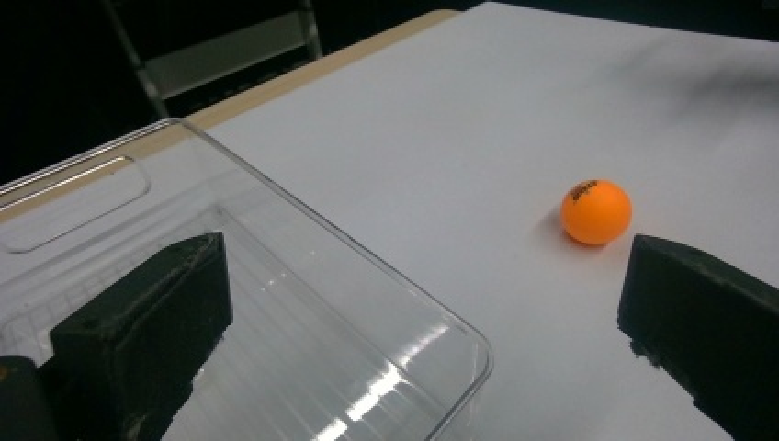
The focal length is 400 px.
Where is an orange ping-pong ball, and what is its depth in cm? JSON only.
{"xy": [596, 210], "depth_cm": 23.5}
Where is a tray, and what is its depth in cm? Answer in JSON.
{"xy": [348, 361], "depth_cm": 21.6}
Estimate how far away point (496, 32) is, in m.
0.560
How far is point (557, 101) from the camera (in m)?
0.405
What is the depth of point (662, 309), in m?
0.075
